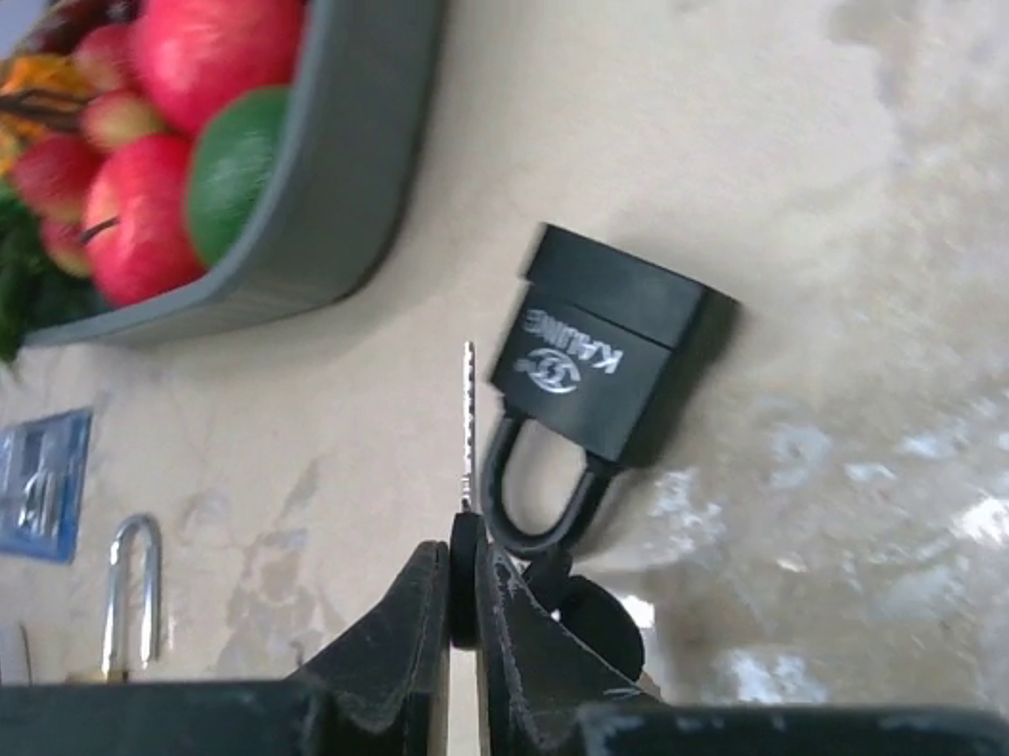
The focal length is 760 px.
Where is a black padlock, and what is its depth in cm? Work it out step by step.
Pixel: (611, 343)
Edges: (525, 558), (644, 261)
Apparent size = sqrt((644 - 525)^2 + (558 - 261)^2) = 320 px
True size: about 8.4 cm
Depth = focal length * true size / apparent size = 760 * 8.4 / 320 = 19.9 cm
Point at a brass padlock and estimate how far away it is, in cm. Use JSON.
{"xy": [113, 647], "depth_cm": 41.4}
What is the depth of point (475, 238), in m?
0.259
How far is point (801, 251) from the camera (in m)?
0.180
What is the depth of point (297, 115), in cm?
22.8
